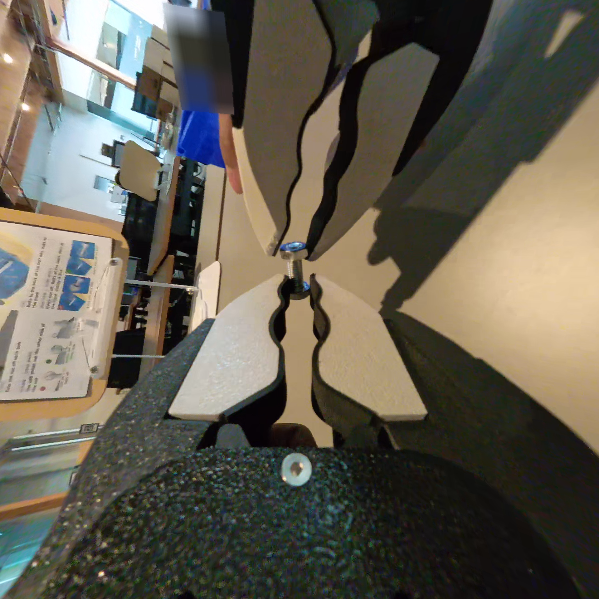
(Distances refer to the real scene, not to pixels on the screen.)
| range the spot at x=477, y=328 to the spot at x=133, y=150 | 2182 mm |
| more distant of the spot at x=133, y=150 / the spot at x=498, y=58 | The spot at x=133, y=150 |
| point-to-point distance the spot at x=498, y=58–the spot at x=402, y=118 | 95 mm |
